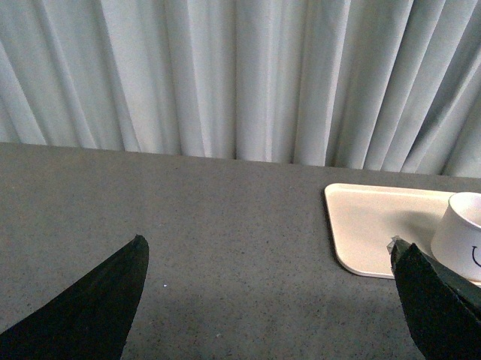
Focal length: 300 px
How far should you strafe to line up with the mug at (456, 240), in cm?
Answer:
25.8 cm right
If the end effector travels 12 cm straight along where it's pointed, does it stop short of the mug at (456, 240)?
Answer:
yes
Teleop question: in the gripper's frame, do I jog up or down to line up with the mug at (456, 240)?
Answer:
down
